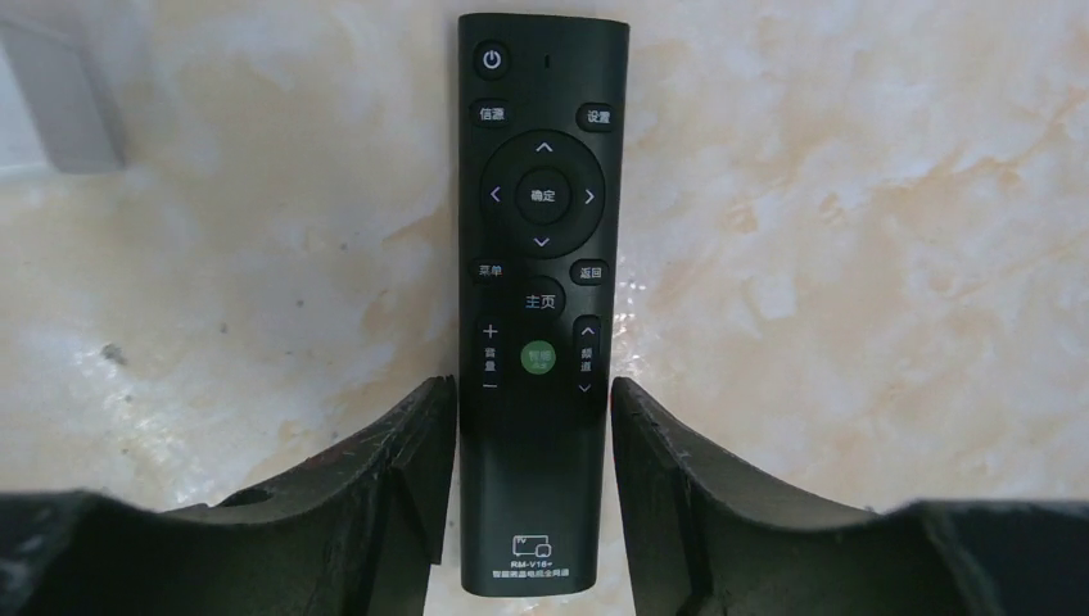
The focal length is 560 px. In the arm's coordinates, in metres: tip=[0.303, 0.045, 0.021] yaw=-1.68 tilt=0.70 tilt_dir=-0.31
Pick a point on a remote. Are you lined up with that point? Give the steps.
Remote: at (542, 67)
Going straight down, the gripper lands at: (530, 388)
Gap right in the image ≈ 0.000 m
Gap up in the image ≈ 0.079 m
Image right, in the arm's axes = (cos(yaw), sin(yaw)) = (cos(-1.68), sin(-1.68)) = (-0.109, -0.994)
Image up, in the arm's axes = (-sin(yaw), cos(yaw)) = (0.994, -0.109)
Move = gap right × image right + gap up × image up = 0.000 × (-0.109, -0.994) + 0.079 × (0.994, -0.109) = (0.079, -0.009) m
Target = tip + move = (0.303, 0.045) + (0.079, -0.009) = (0.382, 0.036) m
Distance to move = √(0.079² + (-0.009)²) = 0.080 m
Lined up (within 0.02 m)? 0.080 ≥ 0.02, so no
